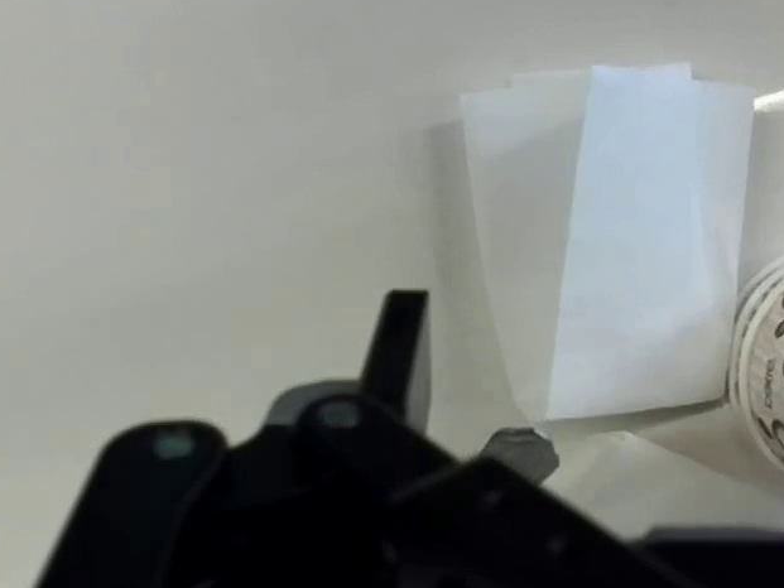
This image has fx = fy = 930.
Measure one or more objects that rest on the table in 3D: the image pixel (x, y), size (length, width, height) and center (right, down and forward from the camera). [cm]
1. white paper sheet: [607, 202], [11.1, 9.4, 4.9], [7.4, -1.8, 30.3] cm
2. white paper strip: [640, 313], [10.8, 6.2, 4.7], [8.0, -1.8, 30.4] cm

